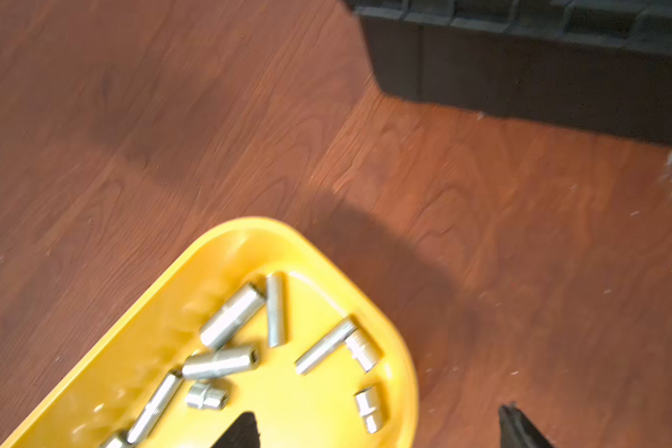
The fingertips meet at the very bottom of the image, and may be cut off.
Is the slim socket at column 246, row 302 on the gripper's right or left side? Tell me briefly. Answer: Left!
